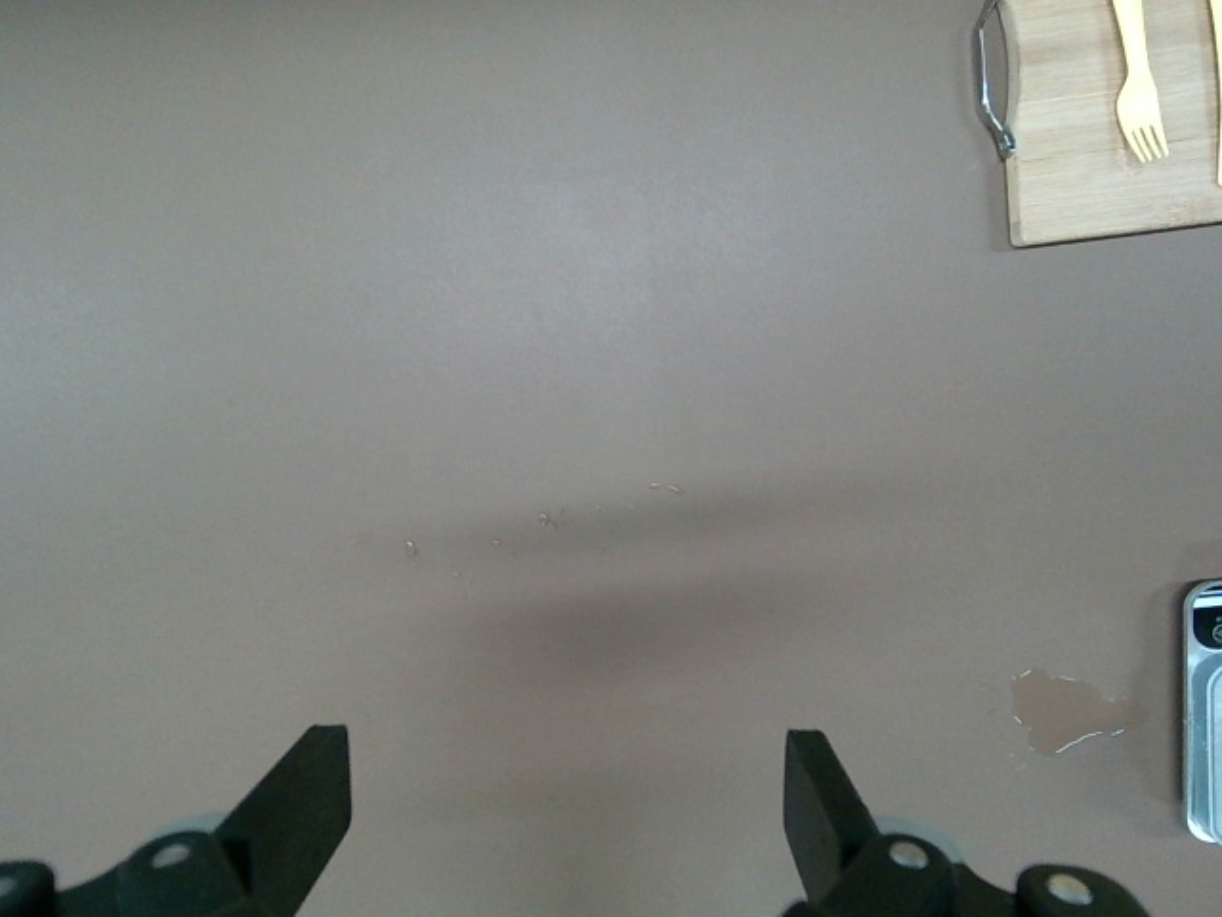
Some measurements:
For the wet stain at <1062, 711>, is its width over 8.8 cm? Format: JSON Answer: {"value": false}
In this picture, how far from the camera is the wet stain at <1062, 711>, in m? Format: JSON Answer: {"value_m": 0.561}
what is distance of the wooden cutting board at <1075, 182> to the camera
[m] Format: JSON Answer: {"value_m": 0.502}
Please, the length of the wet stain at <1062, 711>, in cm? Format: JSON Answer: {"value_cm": 8.6}
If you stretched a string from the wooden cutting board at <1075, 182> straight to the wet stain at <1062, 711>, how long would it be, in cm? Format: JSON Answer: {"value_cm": 38.7}
